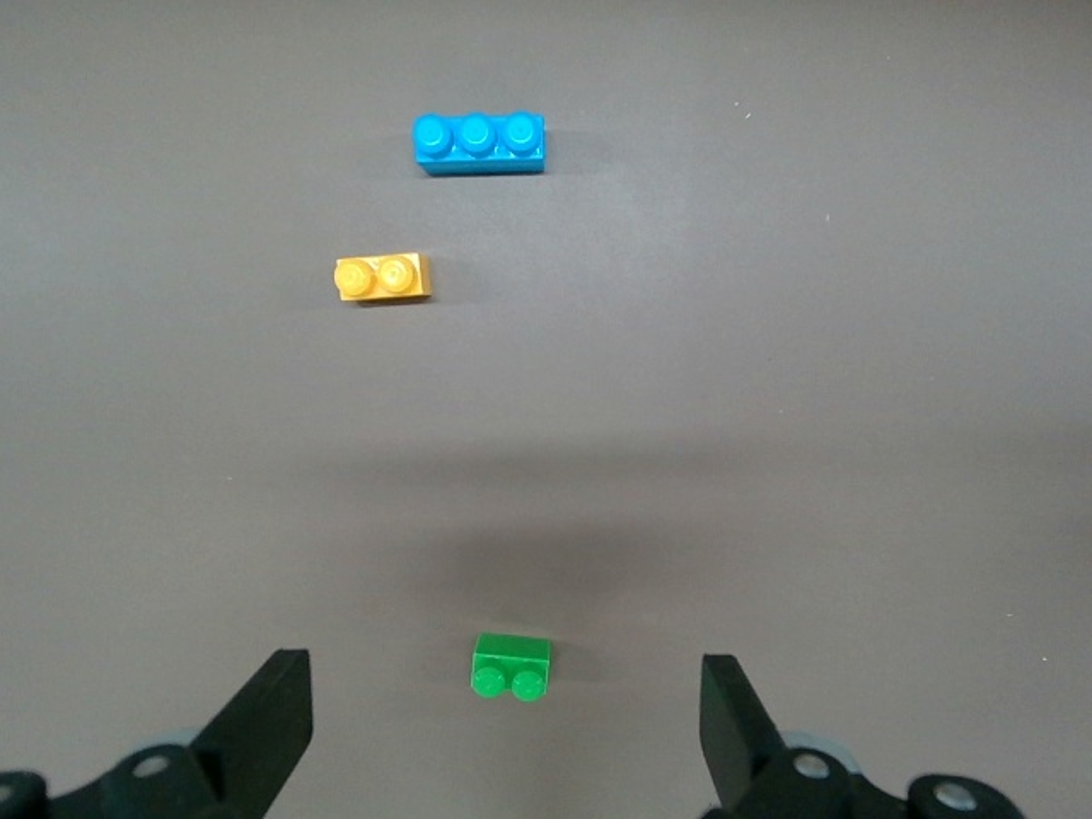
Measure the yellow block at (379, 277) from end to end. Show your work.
Actual size ≈ 6.9 cm
Edge pixels: (335, 280), (426, 274)
Size in pixels = √((426 - 335)² + (280 - 274)²) = 91 px
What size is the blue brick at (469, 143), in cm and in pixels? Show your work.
Actual size ≈ 9.3 cm
Edge pixels: (415, 145), (545, 142)
Size in pixels = √((545 - 415)² + (145 - 142)²) = 130 px
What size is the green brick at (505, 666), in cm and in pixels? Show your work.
Actual size ≈ 6.2 cm
Edge pixels: (474, 664), (548, 670)
Size in pixels = √((548 - 474)² + (670 - 664)²) = 74 px
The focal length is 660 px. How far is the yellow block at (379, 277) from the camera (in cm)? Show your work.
Distance from the camera = focal length · actual size / size in pixels = 660 · 6.9 / 91 = 50.0 cm
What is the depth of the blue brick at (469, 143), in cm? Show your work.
Distance from the camera = focal length · actual size / size in pixels = 660 · 9.3 / 130 = 47.2 cm
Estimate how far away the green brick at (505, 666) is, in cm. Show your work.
Distance from the camera = focal length · actual size / size in pixels = 660 · 6.2 / 74 = 55.3 cm
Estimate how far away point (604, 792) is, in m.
0.61
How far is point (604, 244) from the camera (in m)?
0.53
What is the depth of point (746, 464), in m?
0.56
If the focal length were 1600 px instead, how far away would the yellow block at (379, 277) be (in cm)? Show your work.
Distance from the camera = focal length · actual size / size in pixels = 1600 · 6.9 / 91 = 121.3 cm
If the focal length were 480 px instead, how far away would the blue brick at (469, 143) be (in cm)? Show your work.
Distance from the camera = focal length · actual size / size in pixels = 480 · 9.3 / 130 = 34.3 cm
